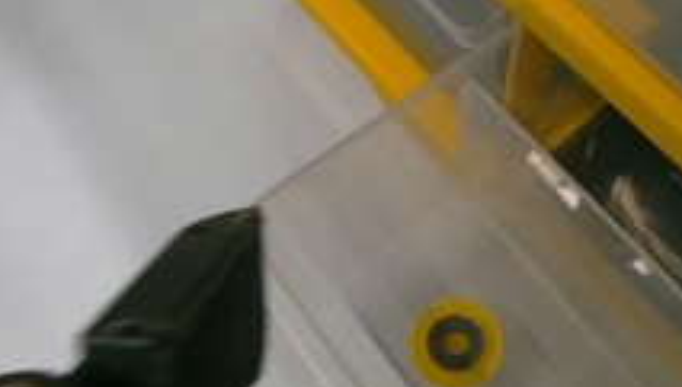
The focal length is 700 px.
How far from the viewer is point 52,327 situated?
0.27 m

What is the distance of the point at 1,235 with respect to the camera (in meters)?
0.29

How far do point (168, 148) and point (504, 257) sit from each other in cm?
14.7

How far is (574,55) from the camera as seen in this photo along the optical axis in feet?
0.54

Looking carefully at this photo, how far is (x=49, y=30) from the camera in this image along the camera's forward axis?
1.107ft

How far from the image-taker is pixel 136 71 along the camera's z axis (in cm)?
32.1

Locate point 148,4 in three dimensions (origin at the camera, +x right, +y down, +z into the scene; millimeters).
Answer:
(-88, -88, 336)

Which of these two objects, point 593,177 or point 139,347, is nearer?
point 139,347

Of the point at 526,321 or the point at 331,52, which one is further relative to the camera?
the point at 331,52

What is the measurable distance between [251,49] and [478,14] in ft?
0.50

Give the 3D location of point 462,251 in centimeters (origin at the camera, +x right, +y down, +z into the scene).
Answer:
(4.6, 2.2, 25.9)

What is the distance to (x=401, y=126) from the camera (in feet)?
0.59

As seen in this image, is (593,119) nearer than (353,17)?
Yes

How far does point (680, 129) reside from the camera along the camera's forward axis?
0.15 meters

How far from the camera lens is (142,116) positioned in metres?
0.31

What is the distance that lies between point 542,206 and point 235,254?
12.4 cm

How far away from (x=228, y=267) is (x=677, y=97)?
0.11m

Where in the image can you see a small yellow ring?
(459, 340)
